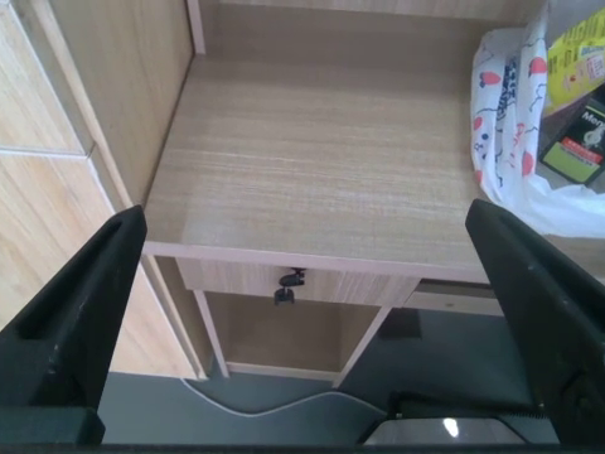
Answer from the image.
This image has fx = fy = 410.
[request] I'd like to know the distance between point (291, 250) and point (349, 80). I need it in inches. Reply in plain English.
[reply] Roughly 11.1 inches.
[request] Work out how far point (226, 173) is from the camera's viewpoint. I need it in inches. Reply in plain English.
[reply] Depth: 18.1 inches.
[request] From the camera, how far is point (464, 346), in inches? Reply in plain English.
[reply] 42.8 inches, roughly.
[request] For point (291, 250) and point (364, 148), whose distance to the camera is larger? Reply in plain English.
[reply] Point (364, 148) is further away.
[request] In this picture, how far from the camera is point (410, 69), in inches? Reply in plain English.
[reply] The depth is 23.5 inches.
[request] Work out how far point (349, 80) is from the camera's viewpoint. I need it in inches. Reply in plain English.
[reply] Estimated at 22.6 inches.
